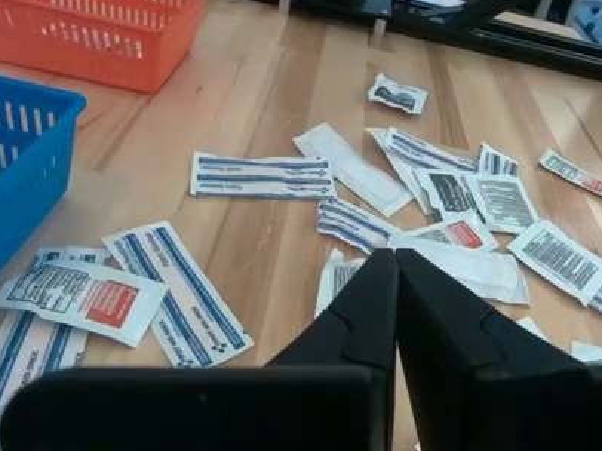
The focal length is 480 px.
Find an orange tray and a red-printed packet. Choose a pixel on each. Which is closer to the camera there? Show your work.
Orange tray: at (71, 12), depth ≈ 31.1 cm
Red-printed packet: at (85, 295), depth ≈ 21.3 cm
Compare the depths: 21.3 < 31.1
Answer: red-printed packet
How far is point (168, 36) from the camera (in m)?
0.334
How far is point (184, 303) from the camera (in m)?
0.229
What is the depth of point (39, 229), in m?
0.245
